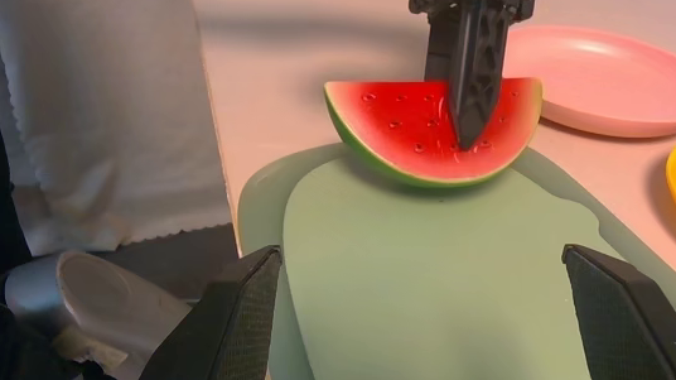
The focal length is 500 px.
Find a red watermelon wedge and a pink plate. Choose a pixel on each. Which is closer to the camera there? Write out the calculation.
Red watermelon wedge: at (395, 123), depth ≈ 28.4 cm
Pink plate: at (611, 85), depth ≈ 43.3 cm
Compare the depths: 28.4 < 43.3
Closer to the camera: red watermelon wedge
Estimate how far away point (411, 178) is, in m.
0.28
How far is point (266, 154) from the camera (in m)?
0.33
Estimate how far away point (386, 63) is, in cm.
44.3
